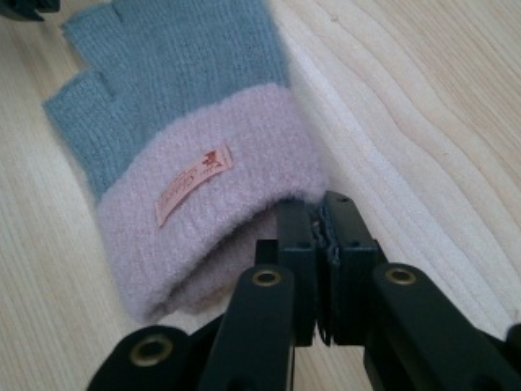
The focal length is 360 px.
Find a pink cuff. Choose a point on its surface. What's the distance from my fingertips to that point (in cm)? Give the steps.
Where the fingertips would meet: pixel (310, 216), depth ≈ 11.2 cm
Pink cuff: pixel (178, 261), depth ≈ 10.3 cm
Ahead = object depth − fingertip depth = 10.3 − 11.2 = -0.9 cm
Right of the fingertips ≈ -3.9 cm
Down from the fingertips ≈ 1.3 cm
Straight-line distance = √(ahead² + right² + down²) = √((-0.9)² + (-3.9)² + 1.3²) = 4.2 cm
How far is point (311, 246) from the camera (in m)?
0.079
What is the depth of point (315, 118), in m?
0.172
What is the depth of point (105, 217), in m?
0.140
